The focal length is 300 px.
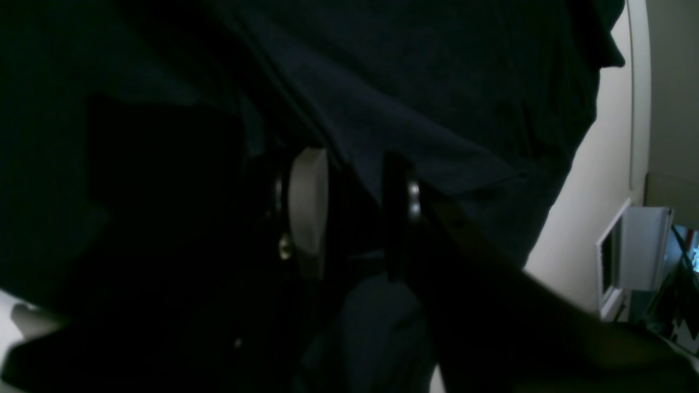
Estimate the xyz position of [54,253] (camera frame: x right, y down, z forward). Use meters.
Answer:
(-0.088, 0.017, 0.088)

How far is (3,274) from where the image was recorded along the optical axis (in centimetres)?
8.5

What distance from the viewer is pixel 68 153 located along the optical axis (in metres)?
0.084

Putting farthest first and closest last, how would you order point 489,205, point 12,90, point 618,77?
point 618,77 > point 489,205 > point 12,90

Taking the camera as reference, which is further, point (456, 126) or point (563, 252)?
point (563, 252)

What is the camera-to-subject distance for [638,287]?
0.483 metres

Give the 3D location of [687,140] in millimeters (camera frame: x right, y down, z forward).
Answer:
(425, -72, 369)

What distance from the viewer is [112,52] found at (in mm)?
83

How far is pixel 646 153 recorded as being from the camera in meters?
0.403

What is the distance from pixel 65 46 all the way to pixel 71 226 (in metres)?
0.050

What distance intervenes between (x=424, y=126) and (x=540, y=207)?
148mm

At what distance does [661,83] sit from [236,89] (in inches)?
18.66

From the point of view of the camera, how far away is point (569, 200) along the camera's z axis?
1.010ft

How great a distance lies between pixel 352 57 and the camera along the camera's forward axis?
12.2cm

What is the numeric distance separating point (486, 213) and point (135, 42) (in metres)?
0.201

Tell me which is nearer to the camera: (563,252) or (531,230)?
(531,230)

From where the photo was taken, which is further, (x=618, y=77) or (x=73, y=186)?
(x=618, y=77)

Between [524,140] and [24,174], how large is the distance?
0.797ft

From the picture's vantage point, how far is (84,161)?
0.087 metres

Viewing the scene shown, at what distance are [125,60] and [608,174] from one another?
45.2 centimetres

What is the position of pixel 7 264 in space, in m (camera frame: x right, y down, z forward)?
(-0.099, 0.020, 0.085)

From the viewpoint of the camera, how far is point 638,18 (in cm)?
27.3

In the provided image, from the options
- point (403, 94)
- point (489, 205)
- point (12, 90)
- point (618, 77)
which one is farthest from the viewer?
point (618, 77)
